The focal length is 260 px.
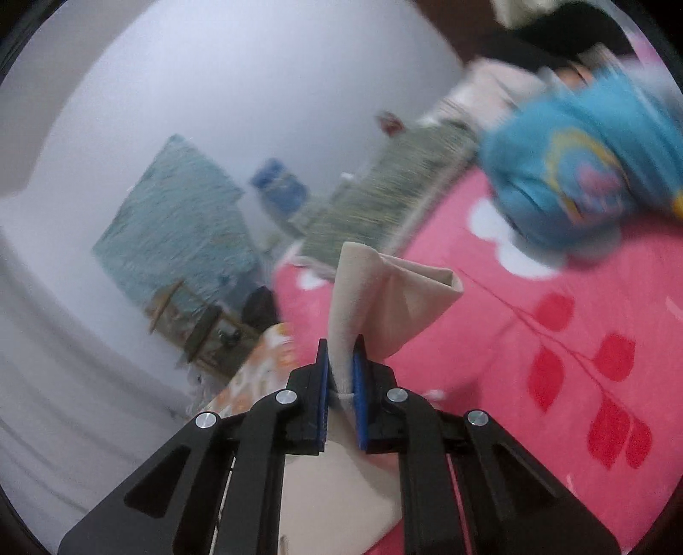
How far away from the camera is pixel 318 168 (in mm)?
1769

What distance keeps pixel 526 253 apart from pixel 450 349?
15.0cm

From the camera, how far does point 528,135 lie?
0.19m

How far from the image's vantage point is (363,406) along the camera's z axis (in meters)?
0.08

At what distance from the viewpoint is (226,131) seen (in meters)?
1.49

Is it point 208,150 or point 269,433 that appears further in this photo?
point 208,150

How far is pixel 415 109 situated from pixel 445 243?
194.7 cm

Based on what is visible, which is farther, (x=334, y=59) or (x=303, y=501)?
(x=334, y=59)

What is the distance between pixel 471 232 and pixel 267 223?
170.8cm

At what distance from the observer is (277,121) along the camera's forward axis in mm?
1550

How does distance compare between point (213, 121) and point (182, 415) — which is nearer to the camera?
point (213, 121)

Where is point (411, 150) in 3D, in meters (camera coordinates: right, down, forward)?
(0.158, -0.287, 0.503)

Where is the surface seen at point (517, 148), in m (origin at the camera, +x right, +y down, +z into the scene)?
(0.200, -0.151, 0.216)

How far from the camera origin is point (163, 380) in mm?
1545

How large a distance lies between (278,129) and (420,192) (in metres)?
1.55

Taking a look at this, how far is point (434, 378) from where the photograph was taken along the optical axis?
0.804 ft

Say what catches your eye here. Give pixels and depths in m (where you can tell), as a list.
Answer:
- pink blanket (533, 342): 0.192 m
- sweatshirt (384, 299)

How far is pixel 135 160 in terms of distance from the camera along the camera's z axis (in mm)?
1356
